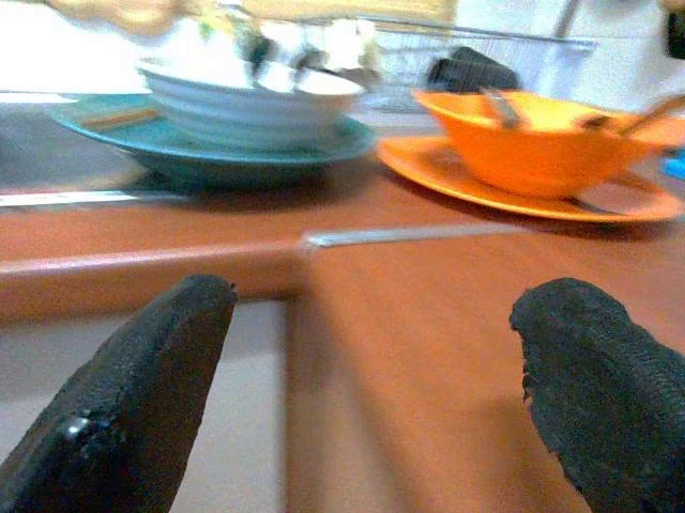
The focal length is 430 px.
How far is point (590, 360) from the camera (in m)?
0.072
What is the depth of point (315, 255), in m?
0.242
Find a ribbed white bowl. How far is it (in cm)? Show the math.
Location: (208, 98)
Edges: (152, 95), (341, 114)
Span in the image = √((341 − 152)² + (114 − 95)²) = 190 px
Physical span ≈ 12.7 cm
Distance from the camera = focal length × physical span / span in the image = 430 × 12.7 / 190 = 28.7 cm
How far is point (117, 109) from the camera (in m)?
0.323
